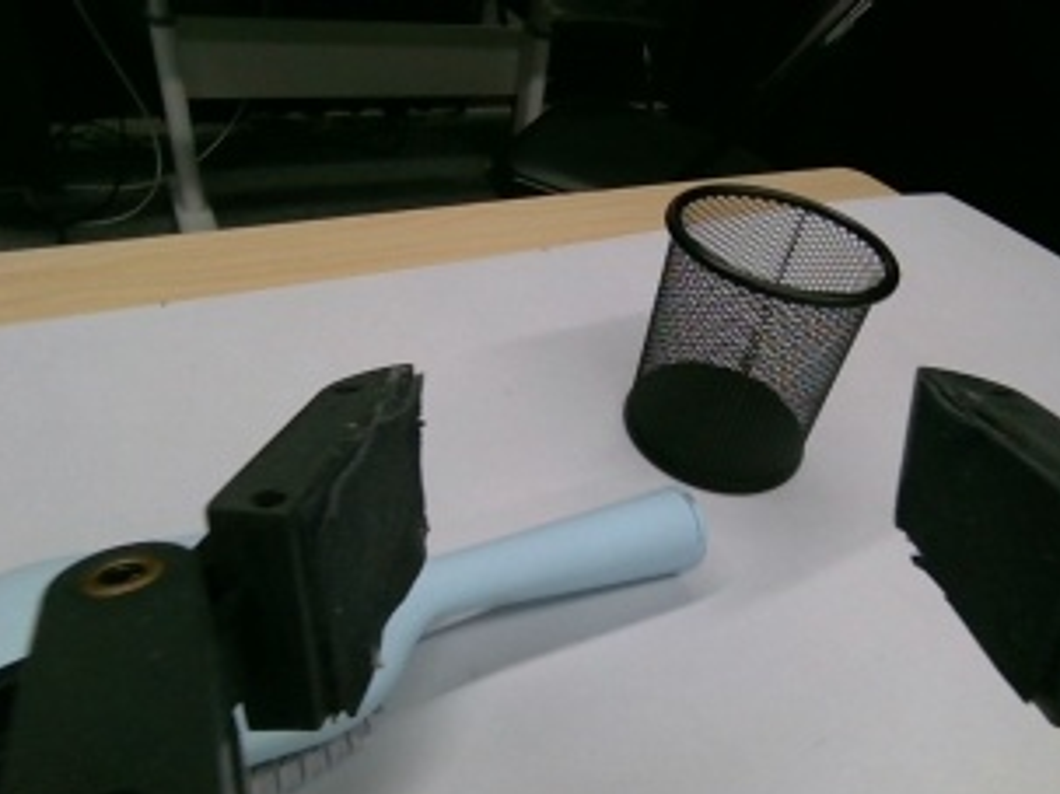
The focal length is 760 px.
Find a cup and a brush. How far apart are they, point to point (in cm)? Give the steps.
Cup: pixel (760, 330), depth ≈ 26.8 cm
Brush: pixel (575, 554), depth ≈ 24.6 cm
Gap in the image plane ≈ 9.9 cm
Depth gap = 26.8 - 24.6 = 2.2 cm
Total distance = sqrt(gap in the image plane^2 + depth gap^2) = sqrt(9.9^2 + 2.2^2) = 10.1 cm
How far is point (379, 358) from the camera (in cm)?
34.4
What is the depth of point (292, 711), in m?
0.075
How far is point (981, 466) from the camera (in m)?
0.086
